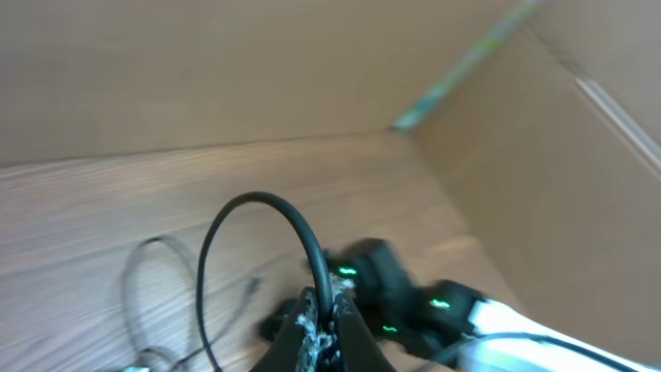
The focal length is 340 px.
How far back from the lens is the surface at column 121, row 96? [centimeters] 47.2 cm
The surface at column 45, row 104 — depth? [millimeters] 427 mm
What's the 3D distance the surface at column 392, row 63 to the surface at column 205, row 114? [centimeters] 42.1 cm
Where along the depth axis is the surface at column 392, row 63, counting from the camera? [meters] 0.751 m
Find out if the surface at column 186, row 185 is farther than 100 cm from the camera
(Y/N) N
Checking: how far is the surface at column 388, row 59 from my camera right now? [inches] 28.7 in
